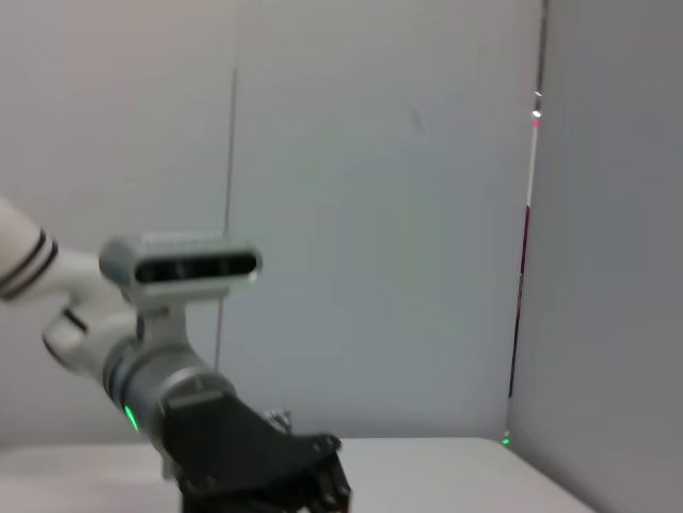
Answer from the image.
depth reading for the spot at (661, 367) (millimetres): 675
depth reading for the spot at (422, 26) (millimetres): 853
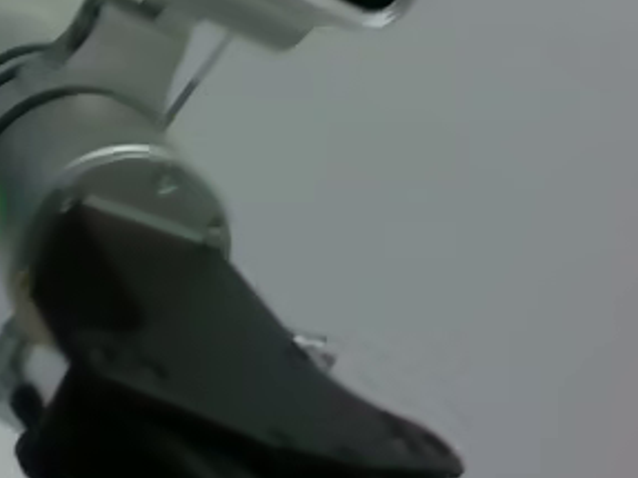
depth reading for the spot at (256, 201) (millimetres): 784
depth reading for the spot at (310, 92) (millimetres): 769
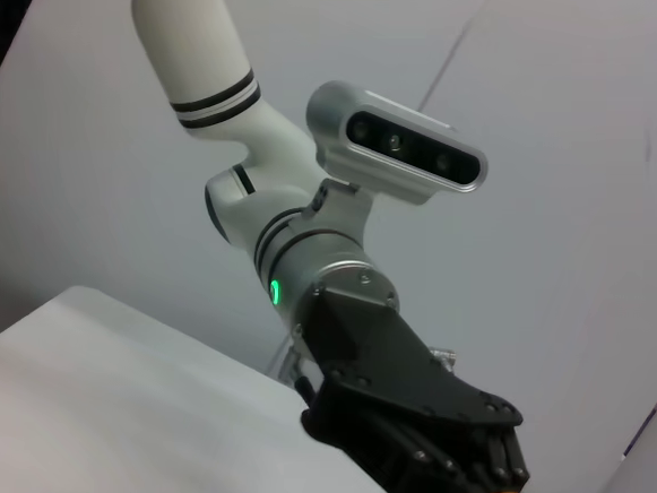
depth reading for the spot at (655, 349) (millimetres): 819
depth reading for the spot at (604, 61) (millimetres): 749
